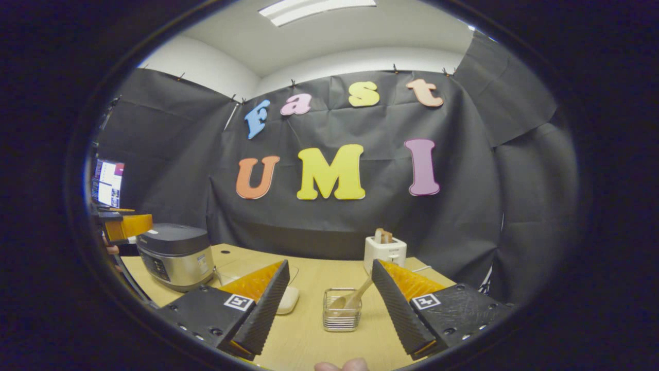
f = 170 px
closer: the point at x=394, y=133 or the point at x=235, y=161: point at x=394, y=133
the point at x=429, y=309 range from camera (metres): 0.052
the point at x=204, y=175 camera range (metres): 1.055
estimated depth of the point at x=185, y=212 (metres): 0.900
